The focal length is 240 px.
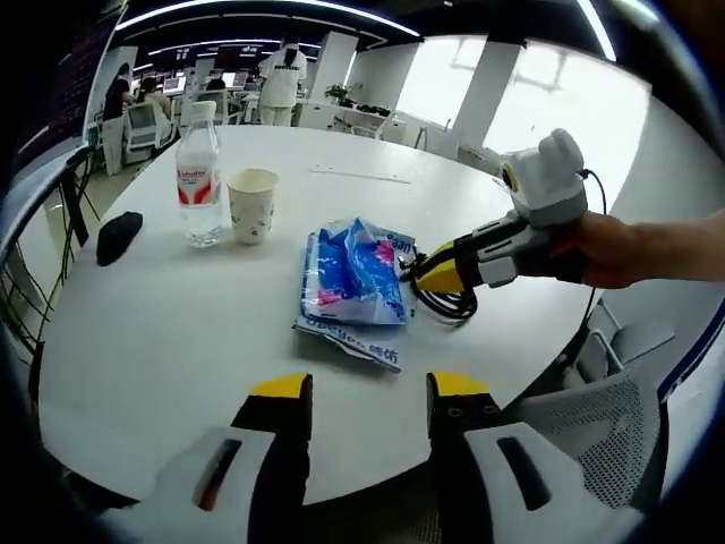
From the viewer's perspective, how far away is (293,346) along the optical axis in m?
0.20

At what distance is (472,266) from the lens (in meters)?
0.20

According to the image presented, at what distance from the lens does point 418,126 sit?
10.925 ft

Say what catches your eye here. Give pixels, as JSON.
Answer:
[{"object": "coiled black cable", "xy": [450, 302]}]

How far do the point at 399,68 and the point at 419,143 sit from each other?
2.29m

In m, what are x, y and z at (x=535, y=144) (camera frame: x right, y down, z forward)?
(1.836, -1.402, 1.921)

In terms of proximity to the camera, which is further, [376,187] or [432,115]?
[432,115]

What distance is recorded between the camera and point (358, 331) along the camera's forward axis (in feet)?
0.72

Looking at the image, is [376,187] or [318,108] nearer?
[376,187]

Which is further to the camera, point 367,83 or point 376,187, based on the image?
point 367,83

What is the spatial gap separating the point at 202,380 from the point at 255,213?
0.19m

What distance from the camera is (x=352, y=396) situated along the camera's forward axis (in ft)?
0.59

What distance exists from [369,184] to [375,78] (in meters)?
5.69

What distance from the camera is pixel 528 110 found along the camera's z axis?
1845mm

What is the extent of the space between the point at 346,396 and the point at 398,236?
0.760ft

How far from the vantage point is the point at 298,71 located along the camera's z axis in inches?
76.15

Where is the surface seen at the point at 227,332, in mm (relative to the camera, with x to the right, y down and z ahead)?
(-132, 57, 186)

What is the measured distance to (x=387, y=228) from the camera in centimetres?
40.7
